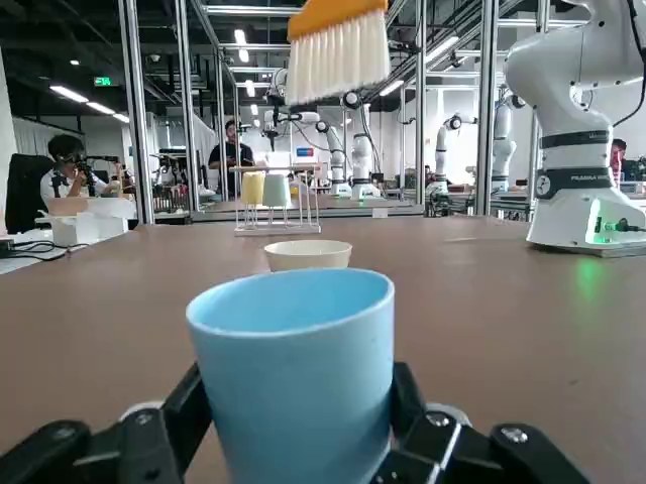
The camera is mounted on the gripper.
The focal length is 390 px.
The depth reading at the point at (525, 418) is 22.0 cm.
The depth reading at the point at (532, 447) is 9.1 cm.
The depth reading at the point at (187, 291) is 49.2 cm.
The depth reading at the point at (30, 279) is 58.0 cm.
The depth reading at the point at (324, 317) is 16.9 cm.
